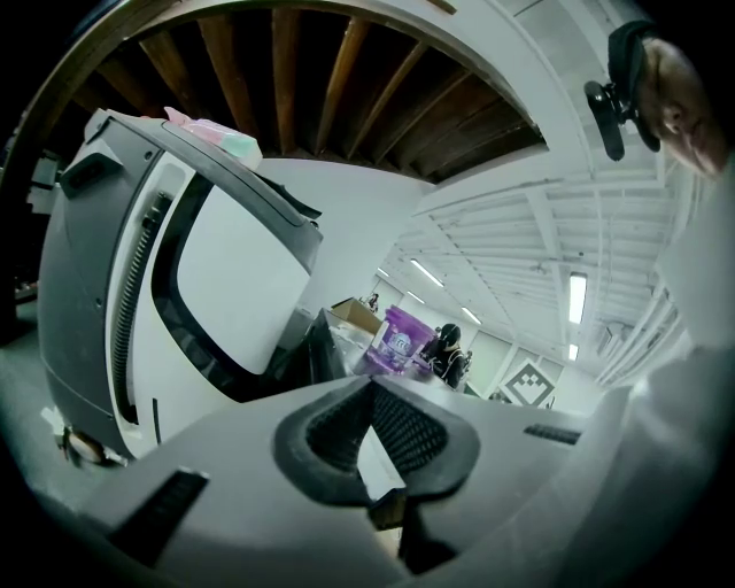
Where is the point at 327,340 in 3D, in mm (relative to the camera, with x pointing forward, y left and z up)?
(457, 110, -133)

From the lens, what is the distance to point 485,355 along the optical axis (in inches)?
194.14

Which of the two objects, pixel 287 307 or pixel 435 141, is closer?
pixel 287 307

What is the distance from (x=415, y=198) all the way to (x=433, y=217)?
0.97 meters

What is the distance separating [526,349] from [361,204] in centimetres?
614.5

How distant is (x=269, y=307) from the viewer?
1.050 ft

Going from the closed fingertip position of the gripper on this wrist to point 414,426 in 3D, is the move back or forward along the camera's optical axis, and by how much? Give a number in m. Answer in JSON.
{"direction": "back", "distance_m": 0.042}

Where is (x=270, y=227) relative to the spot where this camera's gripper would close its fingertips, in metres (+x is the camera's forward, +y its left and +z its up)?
(0.156, 0.176, 0.164)

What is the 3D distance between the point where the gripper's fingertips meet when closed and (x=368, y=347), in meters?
0.47

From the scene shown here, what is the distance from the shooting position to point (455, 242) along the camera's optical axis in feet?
9.08

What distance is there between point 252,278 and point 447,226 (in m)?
2.88

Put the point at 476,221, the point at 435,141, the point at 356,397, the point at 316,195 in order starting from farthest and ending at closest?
the point at 476,221, the point at 316,195, the point at 435,141, the point at 356,397

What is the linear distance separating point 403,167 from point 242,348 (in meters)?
1.88

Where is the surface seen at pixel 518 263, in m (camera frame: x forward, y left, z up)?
(2.106, -2.252, 0.426)

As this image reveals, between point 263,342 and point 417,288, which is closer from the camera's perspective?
point 263,342

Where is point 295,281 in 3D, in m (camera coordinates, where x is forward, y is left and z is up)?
(0.352, 0.154, 0.021)

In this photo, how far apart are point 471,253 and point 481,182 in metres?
1.73

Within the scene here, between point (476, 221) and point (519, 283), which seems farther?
point (519, 283)

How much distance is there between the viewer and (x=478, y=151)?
111.5 centimetres

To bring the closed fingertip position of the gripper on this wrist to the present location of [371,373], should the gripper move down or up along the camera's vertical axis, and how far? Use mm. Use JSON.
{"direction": "down", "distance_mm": 133}

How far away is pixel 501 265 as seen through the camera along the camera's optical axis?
8.040 ft

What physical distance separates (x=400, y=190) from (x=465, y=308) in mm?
4613

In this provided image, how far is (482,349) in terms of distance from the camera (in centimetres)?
505.6

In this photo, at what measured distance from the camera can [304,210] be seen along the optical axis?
18.84 inches

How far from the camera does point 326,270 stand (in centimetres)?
156.8

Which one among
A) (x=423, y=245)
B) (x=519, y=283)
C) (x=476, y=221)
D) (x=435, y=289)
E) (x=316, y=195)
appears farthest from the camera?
(x=435, y=289)

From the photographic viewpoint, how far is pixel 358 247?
164.6 centimetres
